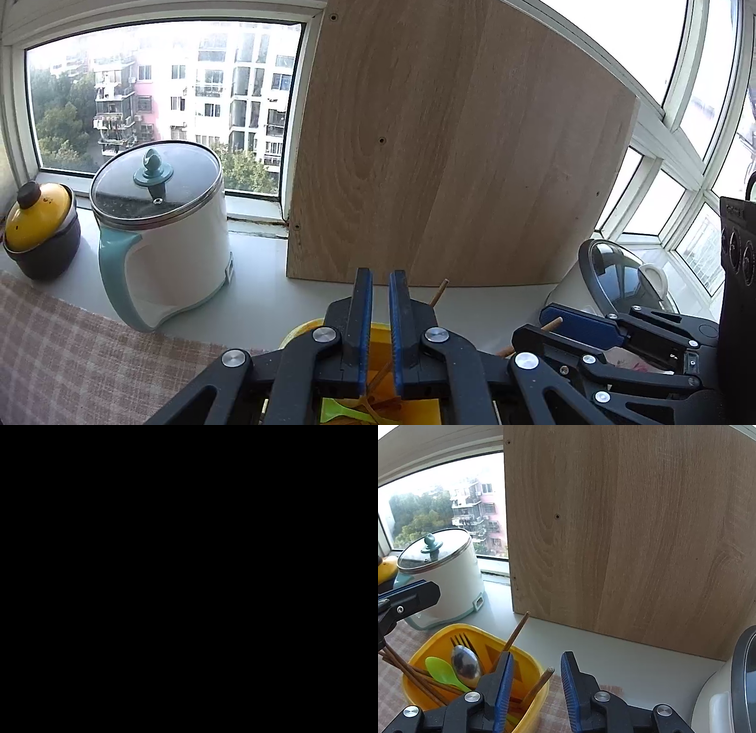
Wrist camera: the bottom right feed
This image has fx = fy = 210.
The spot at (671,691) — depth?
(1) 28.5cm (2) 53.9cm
1
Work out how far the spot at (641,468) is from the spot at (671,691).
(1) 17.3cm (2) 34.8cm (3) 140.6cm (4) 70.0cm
2
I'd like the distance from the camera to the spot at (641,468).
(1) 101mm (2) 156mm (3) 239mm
3
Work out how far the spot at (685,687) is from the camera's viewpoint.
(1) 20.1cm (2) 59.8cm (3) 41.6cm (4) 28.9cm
4
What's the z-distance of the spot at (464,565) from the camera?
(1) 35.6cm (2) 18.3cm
1
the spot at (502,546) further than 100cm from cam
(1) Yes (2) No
2
